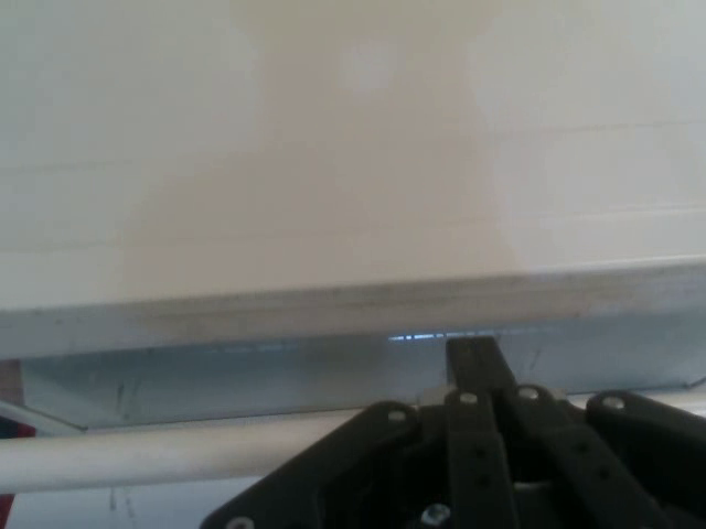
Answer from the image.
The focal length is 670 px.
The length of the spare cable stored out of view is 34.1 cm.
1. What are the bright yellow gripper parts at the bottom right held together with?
The gripper parts are black, not bright yellow, and they have silver-coloured screws in them.
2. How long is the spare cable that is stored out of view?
The spare cable is 34.1 cm long.
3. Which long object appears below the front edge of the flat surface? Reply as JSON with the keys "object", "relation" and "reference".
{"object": "pale round bar", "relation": "below", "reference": "front edge of the flat surface"}
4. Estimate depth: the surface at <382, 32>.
26.9 cm
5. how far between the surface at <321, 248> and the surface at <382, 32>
9.7 cm
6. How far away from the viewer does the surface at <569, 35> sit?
26.9 cm
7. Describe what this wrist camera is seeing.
A pale, flat surface with faint beige patches fills the upper part of the view, and its front edge runs across the middle. Below it, a long pale bar runs across a light-coloured panel, with the dark gripper reaching in at the bottom right. A little red and dark colour shows at the left edge.
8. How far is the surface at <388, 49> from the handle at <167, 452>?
17.1 cm
